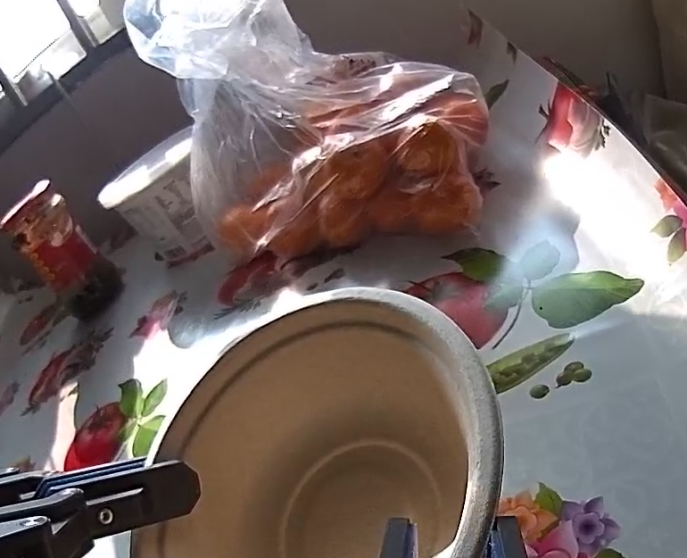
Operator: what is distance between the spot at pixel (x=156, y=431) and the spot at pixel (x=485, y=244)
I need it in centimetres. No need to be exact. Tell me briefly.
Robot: Looks like 22 cm.
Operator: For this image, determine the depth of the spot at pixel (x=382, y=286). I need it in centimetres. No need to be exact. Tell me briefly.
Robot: I'd estimate 31 cm.
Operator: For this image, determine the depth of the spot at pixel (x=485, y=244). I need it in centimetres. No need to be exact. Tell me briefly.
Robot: Close to 30 cm.
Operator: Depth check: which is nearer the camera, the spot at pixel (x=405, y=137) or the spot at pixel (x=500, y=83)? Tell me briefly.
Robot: The spot at pixel (x=405, y=137), by the look of it.
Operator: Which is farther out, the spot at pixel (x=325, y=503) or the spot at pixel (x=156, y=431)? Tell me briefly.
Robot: The spot at pixel (x=156, y=431) is further.
